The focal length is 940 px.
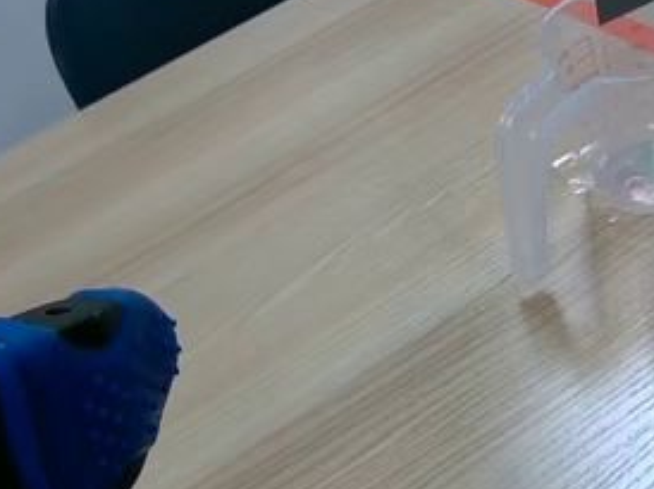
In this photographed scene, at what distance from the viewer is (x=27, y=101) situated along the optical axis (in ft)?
3.769

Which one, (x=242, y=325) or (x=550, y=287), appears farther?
(x=242, y=325)

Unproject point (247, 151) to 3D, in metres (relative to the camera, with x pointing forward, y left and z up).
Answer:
(0.603, 0.048, 0.057)

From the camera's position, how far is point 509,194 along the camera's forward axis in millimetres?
403

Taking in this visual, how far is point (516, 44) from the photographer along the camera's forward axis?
59.0 centimetres

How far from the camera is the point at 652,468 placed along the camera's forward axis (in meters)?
0.329

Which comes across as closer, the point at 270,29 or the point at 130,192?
the point at 130,192

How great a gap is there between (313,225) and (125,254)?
11.7cm

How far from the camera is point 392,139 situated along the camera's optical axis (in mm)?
556

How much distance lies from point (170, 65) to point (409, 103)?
0.749 ft

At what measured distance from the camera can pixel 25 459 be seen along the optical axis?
3.62 inches

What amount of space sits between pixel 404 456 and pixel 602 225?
5.94 inches

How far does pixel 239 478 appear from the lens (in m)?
0.400

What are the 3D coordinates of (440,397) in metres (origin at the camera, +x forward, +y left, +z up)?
(0.393, -0.048, -0.065)

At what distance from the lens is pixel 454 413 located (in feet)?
1.257

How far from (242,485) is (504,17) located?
14.60 inches

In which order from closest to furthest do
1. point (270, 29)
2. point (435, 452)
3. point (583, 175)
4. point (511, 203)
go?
point (435, 452)
point (511, 203)
point (583, 175)
point (270, 29)

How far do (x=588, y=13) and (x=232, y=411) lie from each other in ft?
0.822

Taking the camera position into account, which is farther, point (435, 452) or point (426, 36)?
point (426, 36)

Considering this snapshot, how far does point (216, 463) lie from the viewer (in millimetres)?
411

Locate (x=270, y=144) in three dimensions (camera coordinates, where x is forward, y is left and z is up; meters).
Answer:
(0.598, 0.033, 0.062)

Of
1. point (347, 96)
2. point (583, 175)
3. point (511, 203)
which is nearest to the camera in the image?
point (511, 203)

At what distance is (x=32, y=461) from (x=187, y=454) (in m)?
0.339
